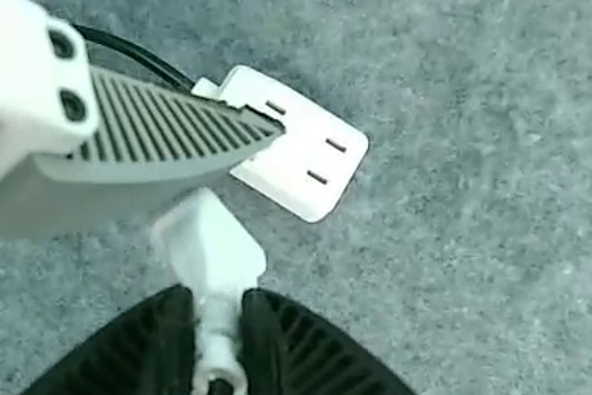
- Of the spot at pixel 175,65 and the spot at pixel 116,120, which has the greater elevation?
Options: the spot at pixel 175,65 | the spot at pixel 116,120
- the spot at pixel 116,120
